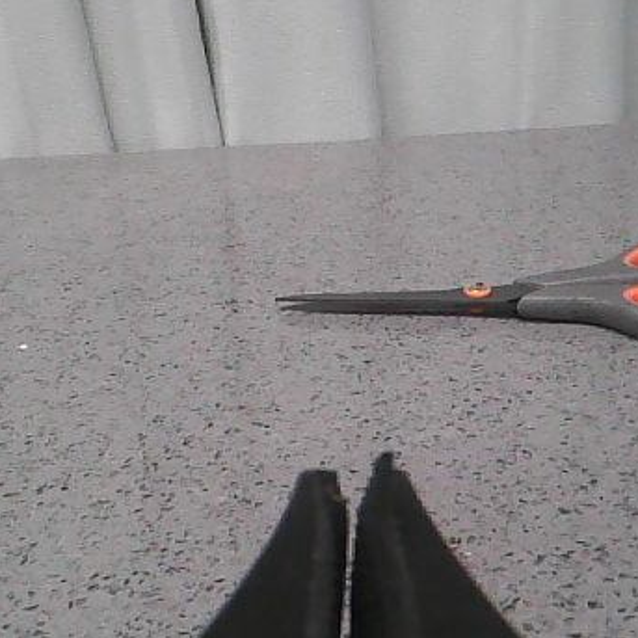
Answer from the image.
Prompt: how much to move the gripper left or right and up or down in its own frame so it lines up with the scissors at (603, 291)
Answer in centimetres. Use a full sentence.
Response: To line the gripper up with the scissors at (603, 291) in its own frame, it should move 9.9 centimetres to the right and 5.7 centimetres down.

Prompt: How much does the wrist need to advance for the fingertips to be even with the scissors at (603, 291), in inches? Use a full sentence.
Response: The forward offset of the scissors at (603, 291) from the gripper's fingertips along the tool axis is 9.0 inches.

